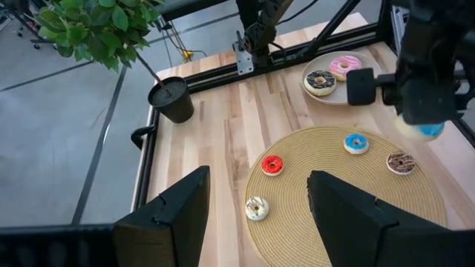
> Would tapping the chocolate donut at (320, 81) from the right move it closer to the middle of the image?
yes
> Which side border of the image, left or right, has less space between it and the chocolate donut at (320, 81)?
right
